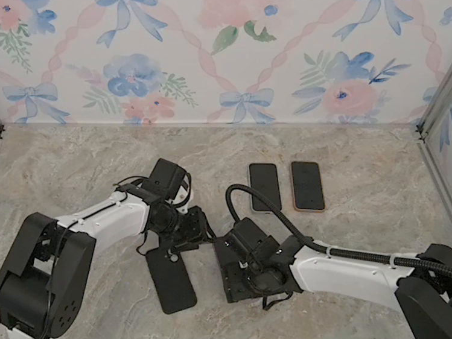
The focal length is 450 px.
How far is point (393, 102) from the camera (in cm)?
121.4
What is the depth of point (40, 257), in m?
0.570
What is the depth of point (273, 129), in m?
1.234
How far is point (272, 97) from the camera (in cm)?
120.5
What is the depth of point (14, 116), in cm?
125.1
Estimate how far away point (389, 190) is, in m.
1.105
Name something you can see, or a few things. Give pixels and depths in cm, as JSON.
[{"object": "black phone", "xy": [308, 195], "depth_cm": 108.6}, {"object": "blue phone black screen", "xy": [265, 184], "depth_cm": 110.3}]
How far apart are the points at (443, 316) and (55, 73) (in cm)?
97.8
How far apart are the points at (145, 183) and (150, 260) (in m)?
0.258
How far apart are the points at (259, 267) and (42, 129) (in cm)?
75.5
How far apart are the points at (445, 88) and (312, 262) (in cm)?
78.5
